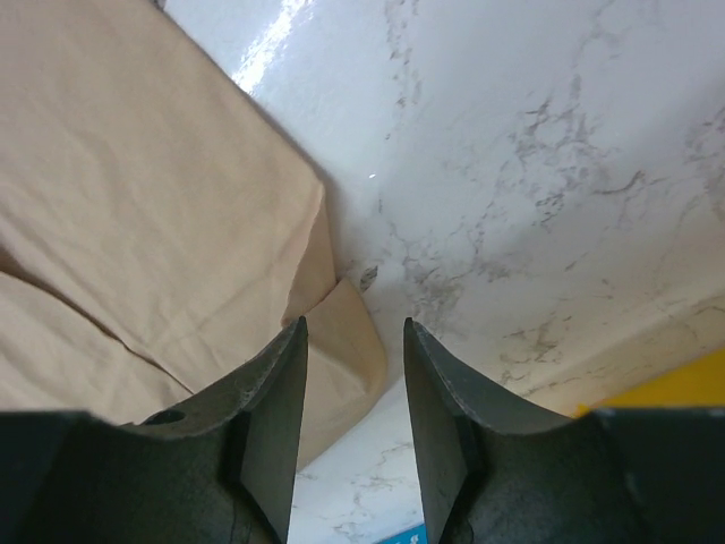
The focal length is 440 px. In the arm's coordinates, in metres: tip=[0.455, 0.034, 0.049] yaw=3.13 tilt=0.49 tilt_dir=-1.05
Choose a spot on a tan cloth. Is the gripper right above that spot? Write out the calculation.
Tan cloth: pixel (164, 240)
Where the gripper would land: (379, 285)
Error right in the image: about -0.102 m
Error up in the image: about 0.009 m
Image right, in the arm's axes = (cos(yaw), sin(yaw)) = (cos(3.13), sin(3.13)) = (-1.000, 0.012)
Image up, in the arm's axes = (-sin(yaw), cos(yaw)) = (-0.012, -1.000)
Move = error right * image right + error up * image up = -0.102 * (-1.000, 0.012) + 0.009 * (-0.012, -1.000) = (0.102, -0.010) m
Target = tip + move = (0.455, 0.034) + (0.102, -0.010) = (0.557, 0.024) m
Distance to move = sqrt(0.102^2 + (-0.010)^2) = 0.102 m
Lined up (within 0.02 m)? 0.102 >= 0.02, so no
